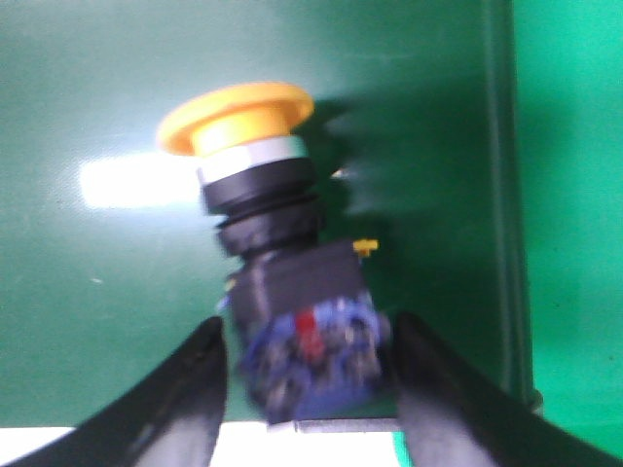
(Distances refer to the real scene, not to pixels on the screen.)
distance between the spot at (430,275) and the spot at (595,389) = 12 centimetres.
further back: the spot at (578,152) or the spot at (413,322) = The spot at (578,152).
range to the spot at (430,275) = 15 centimetres.
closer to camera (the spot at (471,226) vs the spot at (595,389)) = The spot at (471,226).
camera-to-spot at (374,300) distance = 15 centimetres.
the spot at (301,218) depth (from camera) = 10 centimetres.
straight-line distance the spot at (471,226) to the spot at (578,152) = 9 centimetres.
